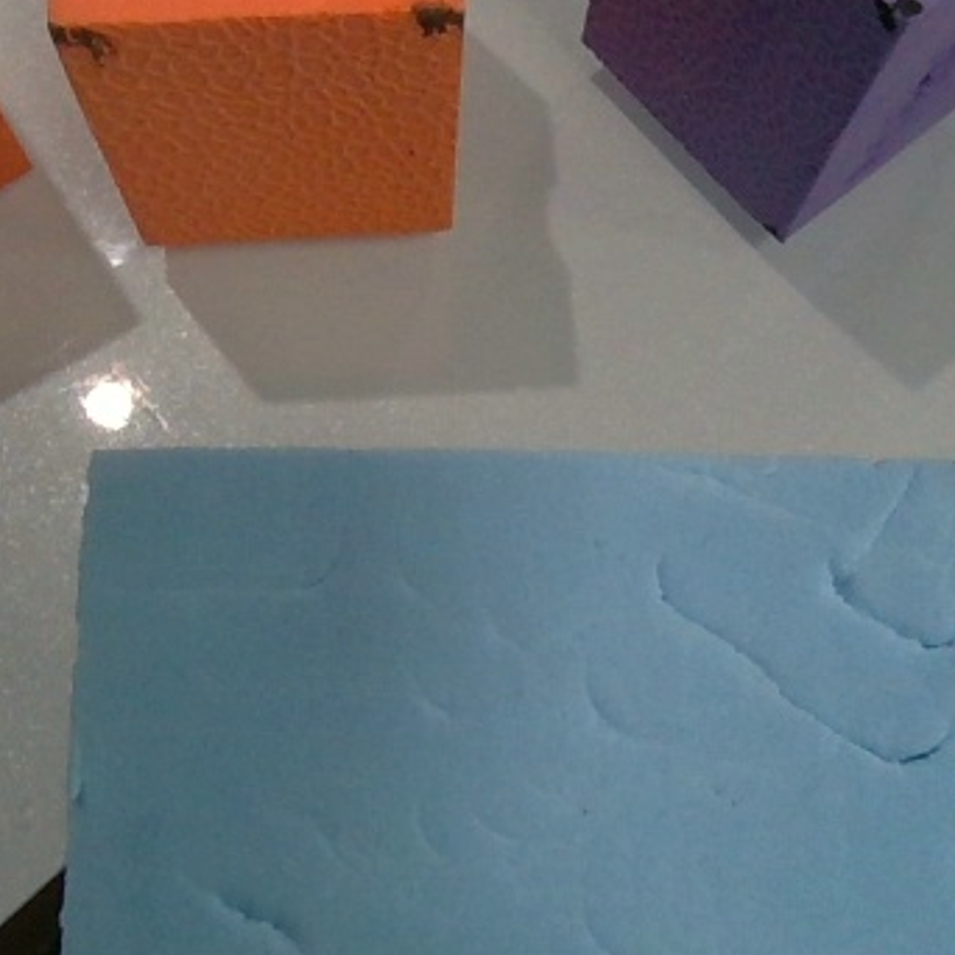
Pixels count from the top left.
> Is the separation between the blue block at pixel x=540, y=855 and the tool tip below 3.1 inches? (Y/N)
Y
